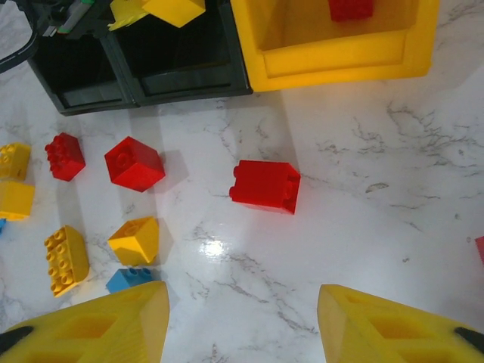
If I tell a helper to swap the blue lego at <125, 279> with the red lego at <266, 185>, in which direction would they carry the red lego at <266, 185> across the image, left or right? Left
If the blue lego at <125, 279> slid steadily rightward across the picture while the red lego at <266, 185> stayed put, would their side-to-side gap shrink at first? Yes
If the image were displayed upside down on a monitor, which of the blue lego at <125, 279> or the red lego at <266, 185> would a viewer see further down the screen? The red lego
